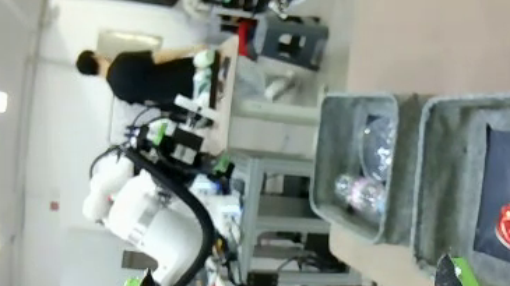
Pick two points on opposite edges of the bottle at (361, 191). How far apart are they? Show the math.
True size ≈ 6.0 cm
Endpoints: (355, 210), (366, 177)
Size in pixels = √((366 − 355)² + (210 − 177)²) = 35 px
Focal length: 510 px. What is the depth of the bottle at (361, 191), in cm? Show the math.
Depth = focal length × true size / size in pixels = 510 × 6.0 / 35 = 87.4 cm
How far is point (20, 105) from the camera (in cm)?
491.7
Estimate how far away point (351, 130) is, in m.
0.969
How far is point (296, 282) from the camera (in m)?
2.313
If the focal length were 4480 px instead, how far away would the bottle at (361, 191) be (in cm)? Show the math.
Depth = focal length × true size / size in pixels = 4480 × 6.0 / 35 = 768.0 cm
